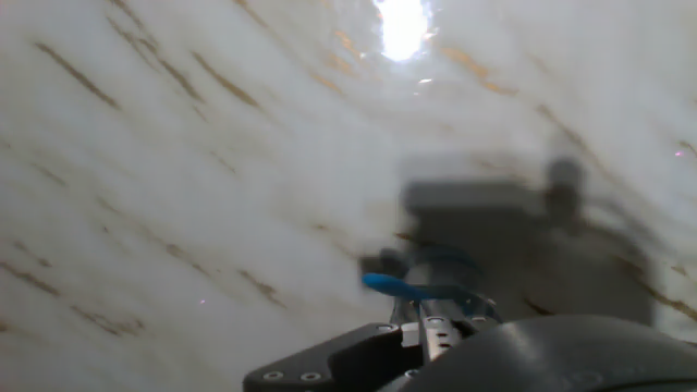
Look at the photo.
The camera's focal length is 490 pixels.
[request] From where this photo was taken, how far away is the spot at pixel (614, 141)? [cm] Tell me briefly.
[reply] Close to 39.4cm.
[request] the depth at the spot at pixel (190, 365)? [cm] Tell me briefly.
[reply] Maybe 47.7cm.
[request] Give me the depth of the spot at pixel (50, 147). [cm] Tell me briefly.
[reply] 44.4cm.
